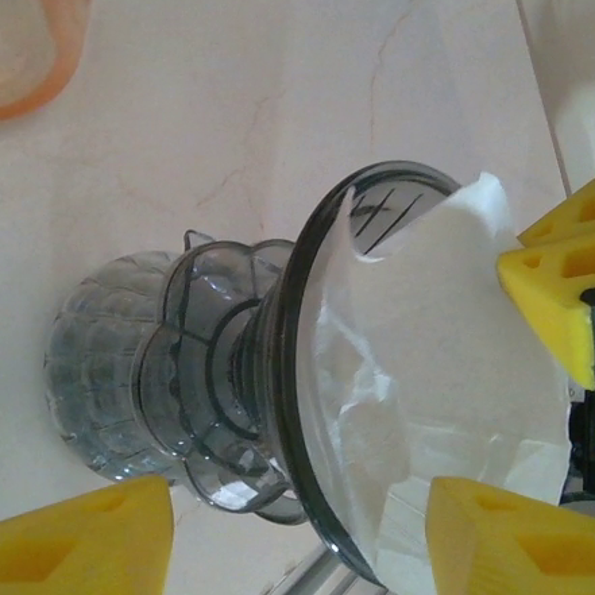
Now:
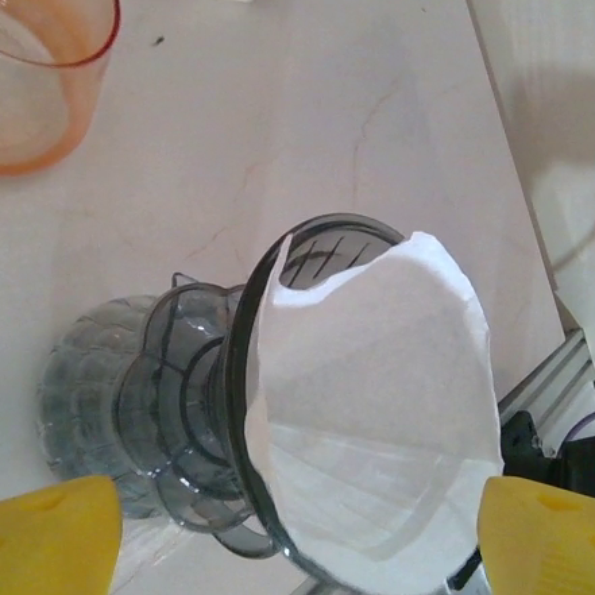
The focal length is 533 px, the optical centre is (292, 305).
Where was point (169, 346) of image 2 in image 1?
[187, 313]
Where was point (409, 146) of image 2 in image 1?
[429, 73]
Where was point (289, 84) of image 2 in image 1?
[298, 4]
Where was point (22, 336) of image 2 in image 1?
[23, 301]
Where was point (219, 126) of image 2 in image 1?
[224, 55]
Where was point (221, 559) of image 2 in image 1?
[248, 522]
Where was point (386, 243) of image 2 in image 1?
[440, 193]
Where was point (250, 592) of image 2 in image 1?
[277, 551]
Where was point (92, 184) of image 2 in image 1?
[87, 127]
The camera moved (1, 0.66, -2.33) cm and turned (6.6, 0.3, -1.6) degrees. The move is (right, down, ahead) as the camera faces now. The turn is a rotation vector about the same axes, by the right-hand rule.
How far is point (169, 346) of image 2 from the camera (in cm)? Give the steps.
Match in image 1: (187, 313)
Lens distortion: small
With the camera's turn undone = (187, 313) rotated by (-6.6, -0.3, 1.6) degrees = (182, 372)
Parallax in y = 372 - 346 = 26 px
Pixels from centre = 372 - 305 = 67 px
Depth = (focal length × move down - pixels from centre × move ahead) / parallax = (533 × 0.66 - 67 × (-2.33)) / 26 = (351.78 - (-156.11)) / 26 = 507.89 / 26 = 19.5 cm
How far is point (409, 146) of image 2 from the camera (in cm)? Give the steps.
Match in image 1: (429, 73)
Lens distortion: small
With the camera's turn undone = (429, 73) rotated by (-6.6, -0.3, 1.6) degrees = (426, 147)
Parallax in x = 426 - 409 = 17 px
Pixels from centre = 426 - 292 = 134 px
Depth = (focal length × move right - pixels from centre × move ahead) / parallax = (533 × 1 - 134 × (-2.33)) / 17 = (533 - (-312.22)) / 17 = 845.22 / 17 = 49.7 cm
